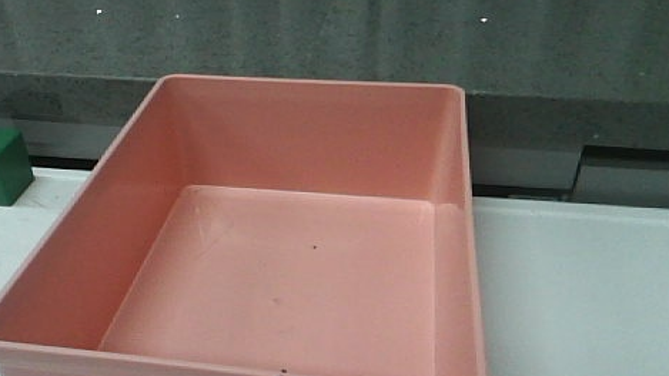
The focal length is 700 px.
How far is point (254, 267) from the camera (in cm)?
53.1
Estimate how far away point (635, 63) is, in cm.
57.1
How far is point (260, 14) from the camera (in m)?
0.70
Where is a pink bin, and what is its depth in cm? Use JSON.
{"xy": [264, 230], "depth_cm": 56.9}
